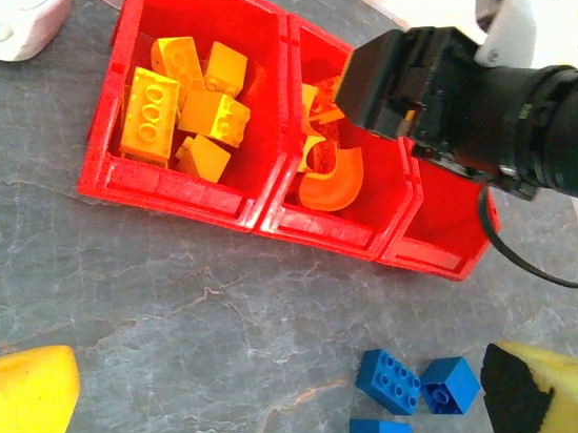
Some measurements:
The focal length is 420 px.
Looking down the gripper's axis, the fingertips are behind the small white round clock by 20.2 cm.
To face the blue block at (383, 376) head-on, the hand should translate 8.5 cm right and 18.7 cm down.
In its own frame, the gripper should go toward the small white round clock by 16.4 cm left and 7.6 cm up.
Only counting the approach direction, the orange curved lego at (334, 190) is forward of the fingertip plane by 25.8 cm.
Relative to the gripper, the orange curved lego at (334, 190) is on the right.
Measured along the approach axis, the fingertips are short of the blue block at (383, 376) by 16.9 cm.
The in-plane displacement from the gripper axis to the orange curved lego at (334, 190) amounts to 4.8 cm right and 6.5 cm down.
